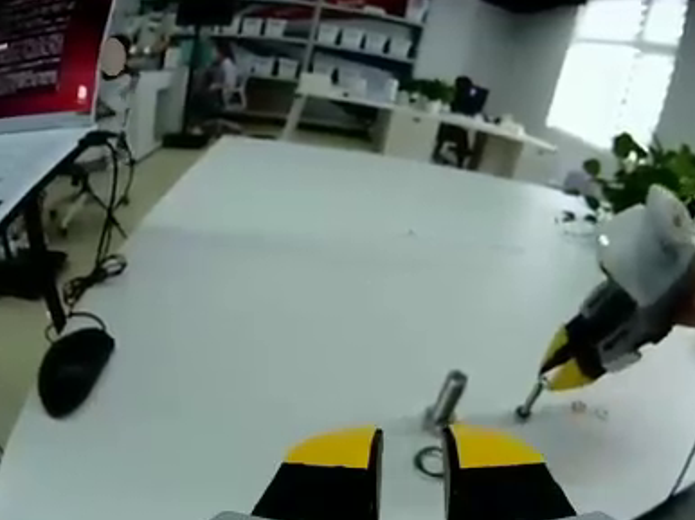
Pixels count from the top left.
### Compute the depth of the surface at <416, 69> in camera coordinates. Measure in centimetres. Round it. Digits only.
547

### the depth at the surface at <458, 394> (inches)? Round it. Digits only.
12

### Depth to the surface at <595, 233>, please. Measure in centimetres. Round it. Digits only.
98

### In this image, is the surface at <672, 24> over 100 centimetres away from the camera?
yes

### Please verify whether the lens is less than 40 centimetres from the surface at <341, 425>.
yes

